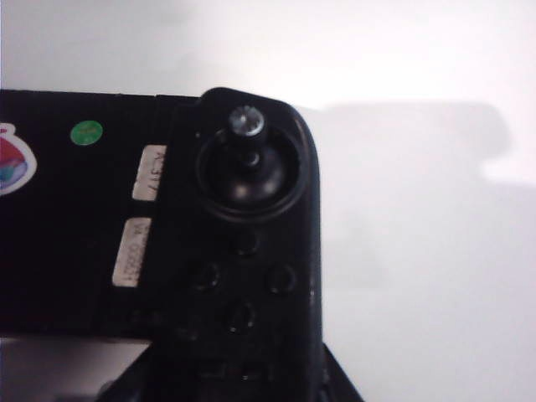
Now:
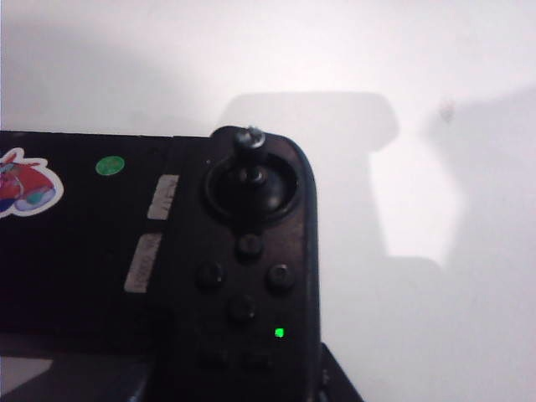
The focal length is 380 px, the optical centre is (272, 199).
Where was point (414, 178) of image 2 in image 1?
out of view
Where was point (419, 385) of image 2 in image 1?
out of view
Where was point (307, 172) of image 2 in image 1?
moved
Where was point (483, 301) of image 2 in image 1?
out of view
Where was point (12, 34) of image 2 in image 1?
out of view
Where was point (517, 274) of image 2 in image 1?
out of view
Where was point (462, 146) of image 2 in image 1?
out of view
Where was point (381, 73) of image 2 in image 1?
out of view
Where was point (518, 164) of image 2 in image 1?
out of view
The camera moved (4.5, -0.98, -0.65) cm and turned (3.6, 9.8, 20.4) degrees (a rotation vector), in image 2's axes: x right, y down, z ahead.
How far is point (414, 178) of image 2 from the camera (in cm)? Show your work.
Match in image 1: out of view, so can't triangulate
Depth ~ 17.1 cm
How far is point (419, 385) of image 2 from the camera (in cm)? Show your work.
Match in image 1: out of view, so can't triangulate
Depth ~ 12.7 cm
